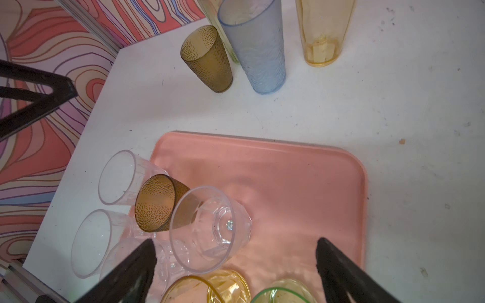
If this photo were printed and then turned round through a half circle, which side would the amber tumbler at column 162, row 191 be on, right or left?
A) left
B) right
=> B
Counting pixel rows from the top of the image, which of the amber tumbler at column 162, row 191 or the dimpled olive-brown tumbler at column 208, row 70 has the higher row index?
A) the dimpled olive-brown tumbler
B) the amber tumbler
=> B
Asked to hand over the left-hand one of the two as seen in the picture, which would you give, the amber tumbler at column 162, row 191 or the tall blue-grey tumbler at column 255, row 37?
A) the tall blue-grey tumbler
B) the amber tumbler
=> B
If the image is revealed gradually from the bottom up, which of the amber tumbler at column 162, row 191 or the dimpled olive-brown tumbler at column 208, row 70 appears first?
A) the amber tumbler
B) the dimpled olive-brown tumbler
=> A
